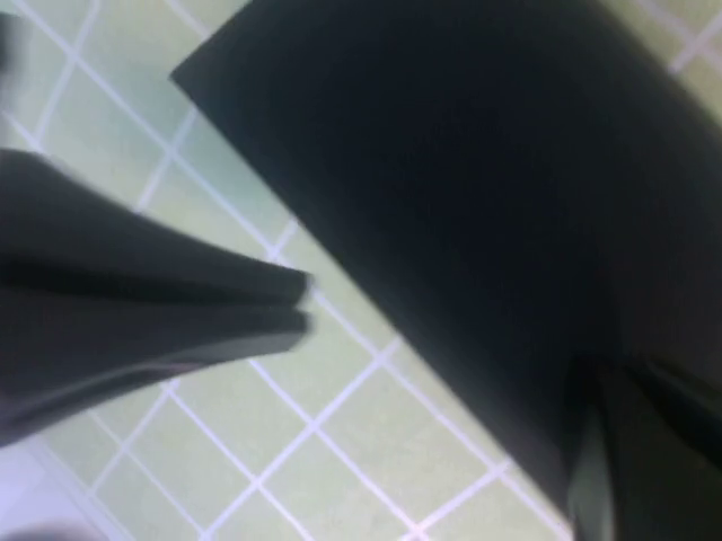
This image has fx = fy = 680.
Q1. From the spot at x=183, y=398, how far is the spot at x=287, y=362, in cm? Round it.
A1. 5

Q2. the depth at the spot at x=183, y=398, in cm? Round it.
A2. 26

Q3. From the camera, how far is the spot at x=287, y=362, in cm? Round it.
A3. 23

